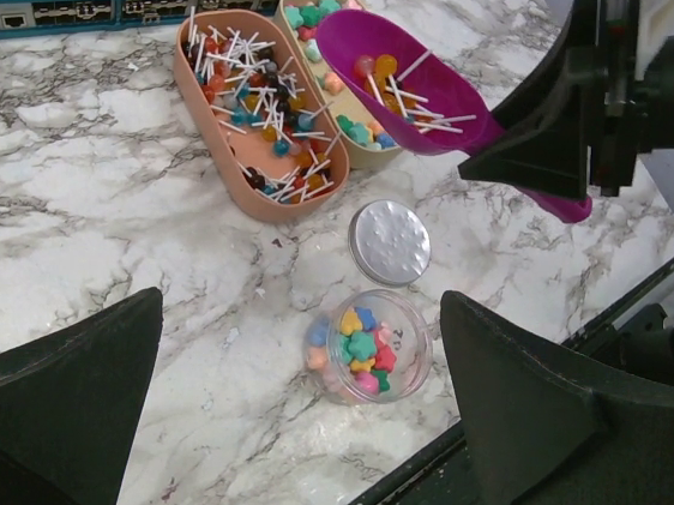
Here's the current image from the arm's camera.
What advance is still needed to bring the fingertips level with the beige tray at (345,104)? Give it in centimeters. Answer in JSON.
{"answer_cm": 33.3}
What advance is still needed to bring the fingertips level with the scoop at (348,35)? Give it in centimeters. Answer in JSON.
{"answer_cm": 19.9}
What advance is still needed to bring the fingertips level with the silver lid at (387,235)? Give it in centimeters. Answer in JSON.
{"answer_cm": 20.6}
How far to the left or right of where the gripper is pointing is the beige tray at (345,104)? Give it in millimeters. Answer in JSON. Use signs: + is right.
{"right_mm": 32}
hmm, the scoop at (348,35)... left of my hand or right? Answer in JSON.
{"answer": "right"}
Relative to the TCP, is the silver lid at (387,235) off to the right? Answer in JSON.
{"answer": true}
